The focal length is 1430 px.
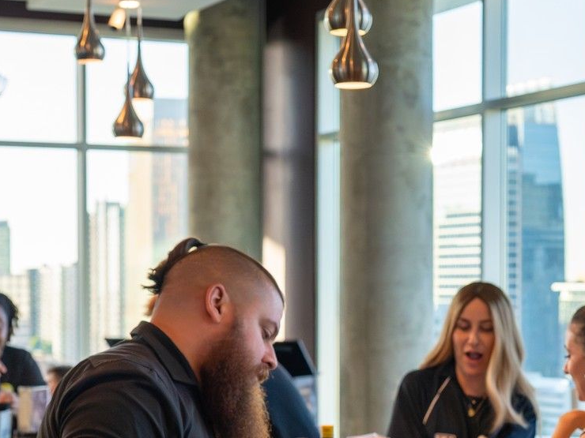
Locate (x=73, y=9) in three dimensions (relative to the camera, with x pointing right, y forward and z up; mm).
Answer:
(-1693, 11275, 1613)

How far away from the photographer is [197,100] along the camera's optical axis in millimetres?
11935

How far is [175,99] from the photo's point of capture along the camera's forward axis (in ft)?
42.3

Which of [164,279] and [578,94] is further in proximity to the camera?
[578,94]

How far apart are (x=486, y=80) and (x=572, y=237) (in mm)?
1425

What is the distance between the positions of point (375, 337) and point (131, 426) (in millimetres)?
7169

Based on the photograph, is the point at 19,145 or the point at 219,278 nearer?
the point at 219,278

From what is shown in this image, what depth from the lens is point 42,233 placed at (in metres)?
12.4

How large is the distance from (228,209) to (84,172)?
149 cm

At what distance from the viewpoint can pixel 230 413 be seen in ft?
7.65

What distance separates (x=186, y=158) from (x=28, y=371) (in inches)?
255

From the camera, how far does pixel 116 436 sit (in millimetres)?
2054

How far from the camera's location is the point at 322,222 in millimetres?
11645

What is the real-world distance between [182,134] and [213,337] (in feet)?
35.0

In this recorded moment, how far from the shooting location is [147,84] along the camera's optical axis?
5763 millimetres

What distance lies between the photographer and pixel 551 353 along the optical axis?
9525 mm

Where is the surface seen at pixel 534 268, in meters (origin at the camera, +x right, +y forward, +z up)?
(1.62, 9.61, -0.34)

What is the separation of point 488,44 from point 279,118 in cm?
246

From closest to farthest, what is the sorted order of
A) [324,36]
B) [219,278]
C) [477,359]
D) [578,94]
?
1. [219,278]
2. [477,359]
3. [578,94]
4. [324,36]

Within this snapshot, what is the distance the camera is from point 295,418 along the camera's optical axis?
4.64 meters

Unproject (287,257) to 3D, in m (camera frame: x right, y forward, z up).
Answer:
(-0.04, 11.90, -0.32)

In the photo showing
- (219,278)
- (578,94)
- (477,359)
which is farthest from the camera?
(578,94)
